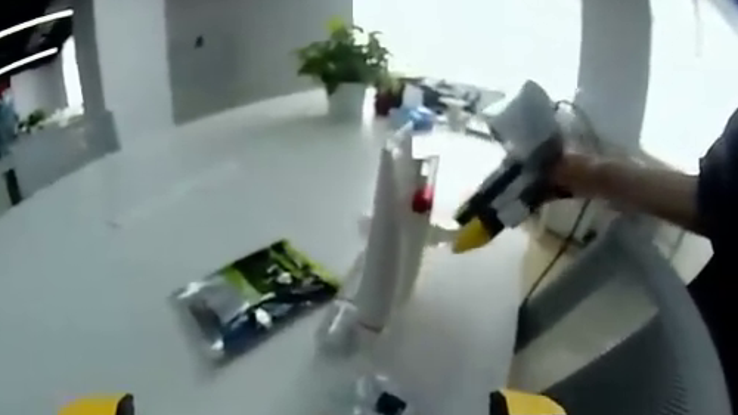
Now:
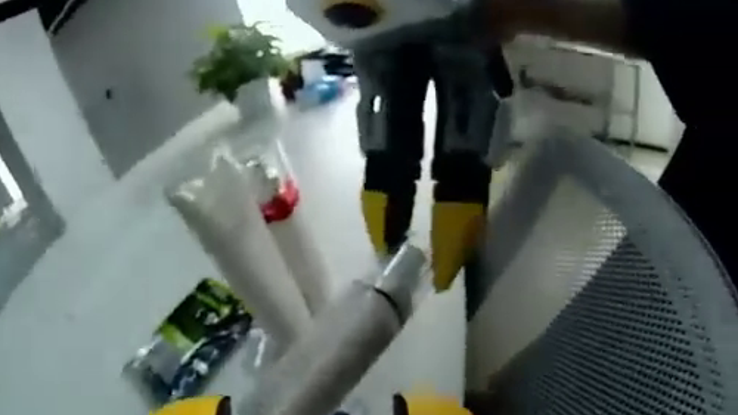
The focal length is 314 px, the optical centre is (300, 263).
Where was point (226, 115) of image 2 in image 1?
[316, 104]
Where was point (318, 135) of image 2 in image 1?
hidden
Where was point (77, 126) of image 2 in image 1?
[159, 59]
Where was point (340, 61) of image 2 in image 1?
[435, 97]
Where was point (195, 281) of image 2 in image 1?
[271, 239]
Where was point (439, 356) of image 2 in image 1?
[486, 377]
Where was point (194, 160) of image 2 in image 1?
[277, 132]
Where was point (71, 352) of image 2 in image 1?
[107, 260]
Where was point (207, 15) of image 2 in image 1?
[324, 6]
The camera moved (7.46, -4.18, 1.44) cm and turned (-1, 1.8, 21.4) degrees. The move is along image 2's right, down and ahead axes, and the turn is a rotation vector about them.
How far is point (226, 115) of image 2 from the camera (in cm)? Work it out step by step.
Same point in image 1: (316, 104)
Lens distortion: too large to triangulate
Depth ≈ 117.5 cm
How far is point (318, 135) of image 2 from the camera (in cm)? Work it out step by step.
Same point in image 1: hidden, so can't triangulate
Depth ≈ 65.5 cm
